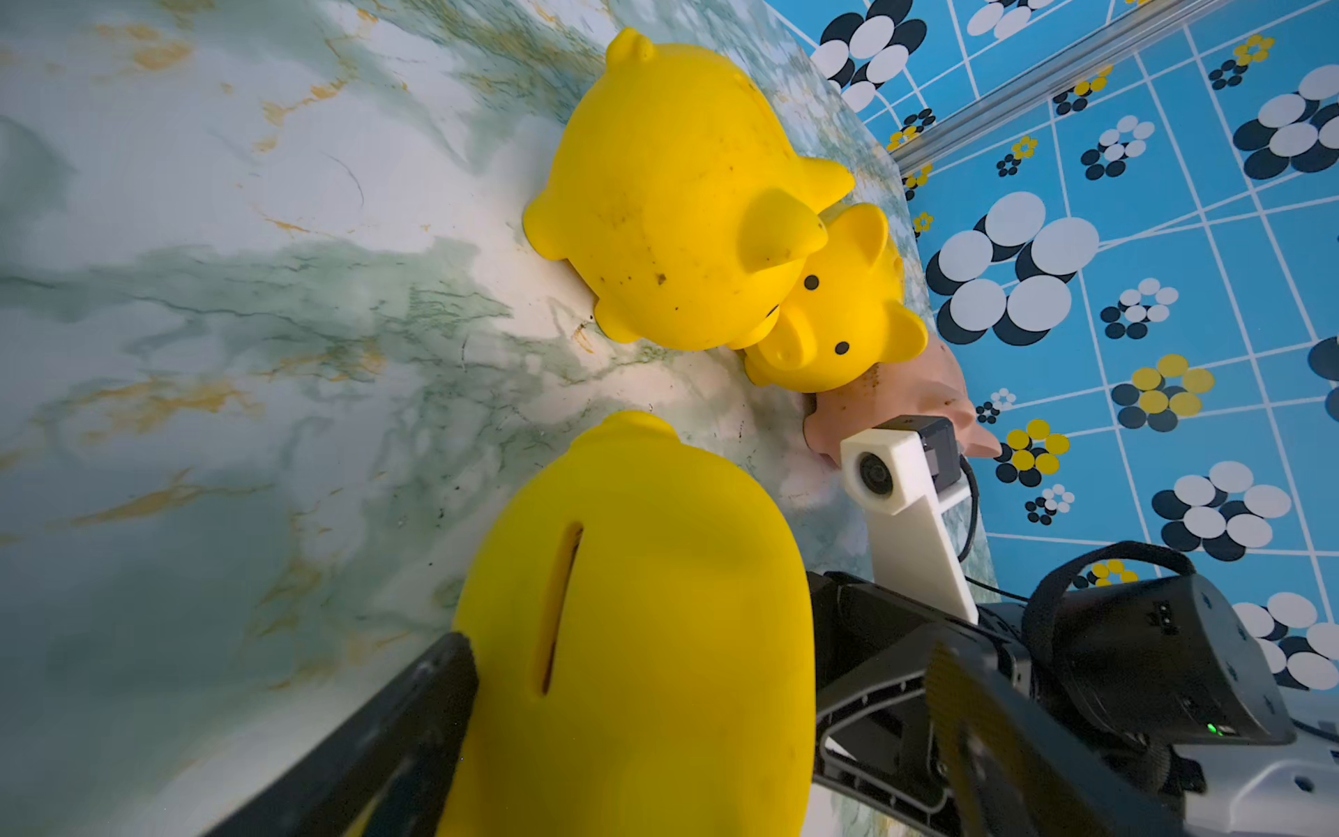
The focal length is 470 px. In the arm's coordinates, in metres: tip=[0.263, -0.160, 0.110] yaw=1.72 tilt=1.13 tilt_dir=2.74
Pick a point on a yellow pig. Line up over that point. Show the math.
Yellow pig: pixel (681, 201)
Where the gripper would land: (472, 642)
Error right in the image ≈ 0.011 m
Error up in the image ≈ 0.131 m
Image right, in the arm's axes = (cos(yaw), sin(yaw)) = (cos(1.72), sin(1.72)) = (-0.149, 0.989)
Image up, in the arm's axes = (-sin(yaw), cos(yaw)) = (-0.989, -0.149)
Move = error right × image right + error up × image up = 0.011 × (-0.149, 0.989) + 0.131 × (-0.989, -0.149) = (-0.131, -0.009) m
New position = tip + move = (0.263, -0.160) + (-0.131, -0.009) = (0.132, -0.169) m
Distance to move = √((-0.131)² + (-0.009)²) = 0.131 m
Lined up to begin with (within 0.02 m)? 0.131 ≥ 0.02, so no
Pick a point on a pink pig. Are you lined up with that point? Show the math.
Pink pig: pixel (918, 388)
Where the gripper would land: (472, 642)
Error right in the image ≈ 0.219 m
Error up in the image ≈ 0.130 m
Image right, in the arm's axes = (cos(yaw), sin(yaw)) = (cos(1.72), sin(1.72)) = (-0.149, 0.989)
Image up, in the arm's axes = (-sin(yaw), cos(yaw)) = (-0.989, -0.149)
Move = error right × image right + error up × image up = 0.219 × (-0.149, 0.989) + 0.130 × (-0.989, -0.149) = (-0.161, 0.197) m
New position = tip + move = (0.263, -0.160) + (-0.161, 0.197) = (0.102, 0.037) m
Distance to move = √((-0.161)² + 0.197²) = 0.254 m
Lined up (within 0.02 m)? 0.254 ≥ 0.02, so no
